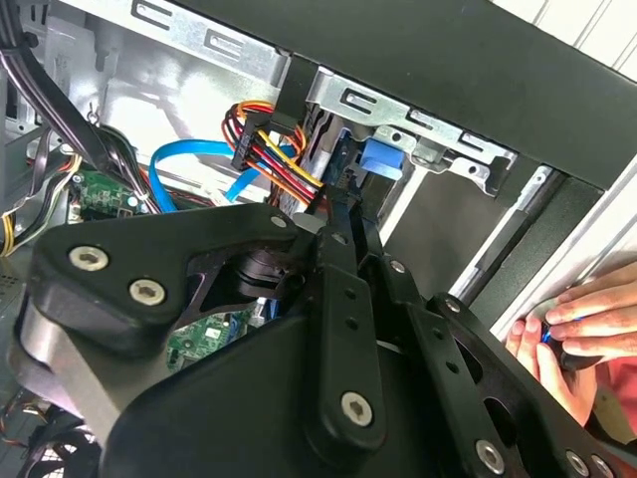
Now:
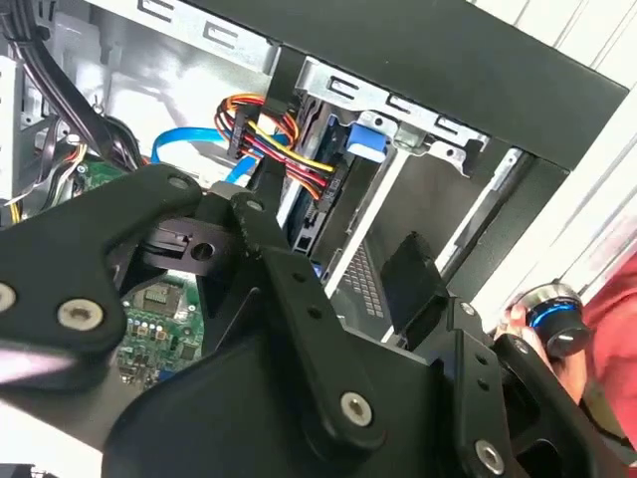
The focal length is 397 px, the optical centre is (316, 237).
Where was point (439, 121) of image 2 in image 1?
[463, 138]
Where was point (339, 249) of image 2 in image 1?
hidden
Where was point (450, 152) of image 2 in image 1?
[472, 169]
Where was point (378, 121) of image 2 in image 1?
[396, 137]
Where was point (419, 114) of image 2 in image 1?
[441, 129]
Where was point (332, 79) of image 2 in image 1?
[347, 91]
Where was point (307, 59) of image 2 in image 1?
[319, 70]
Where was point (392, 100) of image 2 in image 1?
[413, 114]
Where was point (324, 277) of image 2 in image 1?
hidden
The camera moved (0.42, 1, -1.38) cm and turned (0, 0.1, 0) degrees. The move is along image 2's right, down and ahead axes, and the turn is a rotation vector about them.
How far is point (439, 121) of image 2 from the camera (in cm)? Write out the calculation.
Match in image 1: (463, 138)
Lens distortion: small
Without the rotation = (463, 138) rotated by (0, -0.1, 0) degrees = (462, 138)
Parallax in x = 462 - 439 = 23 px
Pixels from centre = 462 - 316 = 146 px
Depth = (focal length * move right - pixels from centre * move ahead) / parallax = (397 * 0.42 - 146 * (-1.38)) / 23 = (166.74 - (-201.48)) / 23 = 368.22 / 23 = 16.0 cm
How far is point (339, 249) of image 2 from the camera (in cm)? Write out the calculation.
Match in image 1: hidden, so can't triangulate
Estimated depth ≈ 20.7 cm
